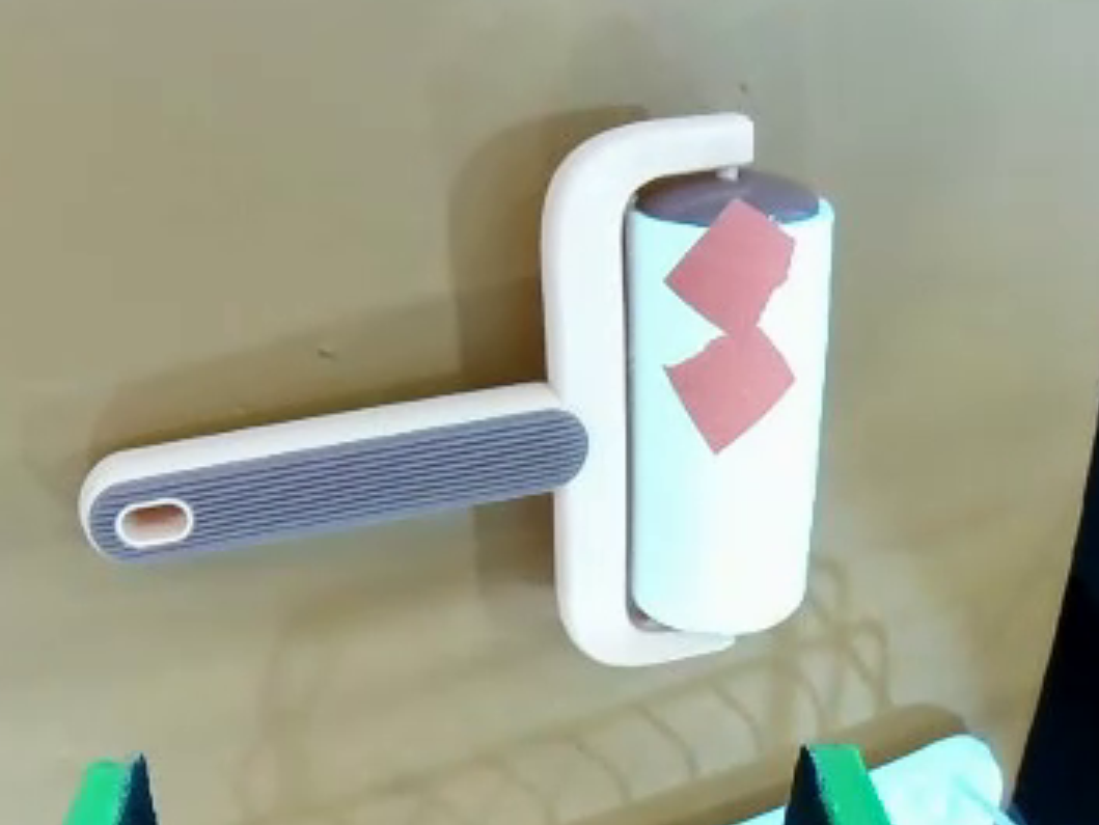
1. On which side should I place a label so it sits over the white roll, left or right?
right
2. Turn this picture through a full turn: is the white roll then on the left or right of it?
right
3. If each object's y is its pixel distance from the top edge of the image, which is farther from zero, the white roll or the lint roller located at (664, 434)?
the lint roller
